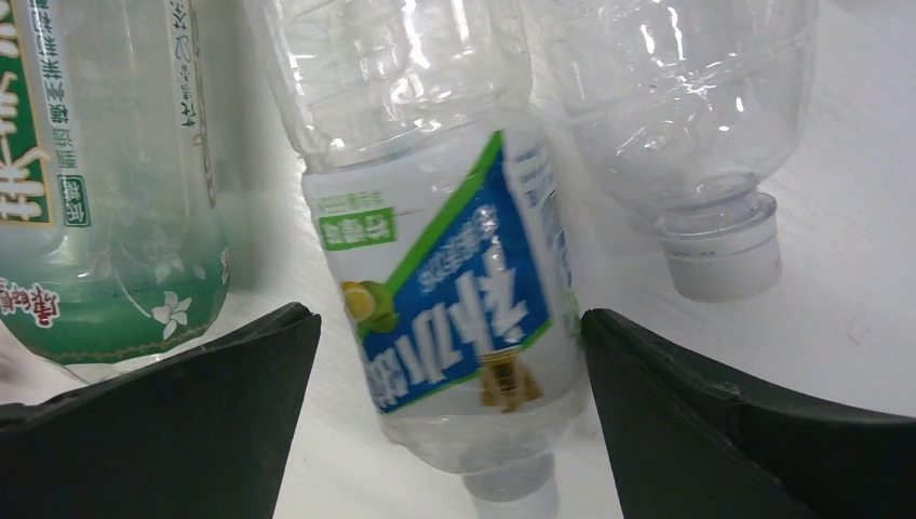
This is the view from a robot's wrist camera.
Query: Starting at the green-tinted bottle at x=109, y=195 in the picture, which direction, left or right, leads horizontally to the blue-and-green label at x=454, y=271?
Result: right
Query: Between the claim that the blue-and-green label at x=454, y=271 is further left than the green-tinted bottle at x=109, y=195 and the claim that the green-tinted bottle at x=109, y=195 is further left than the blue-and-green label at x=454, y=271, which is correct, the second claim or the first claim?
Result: the second claim
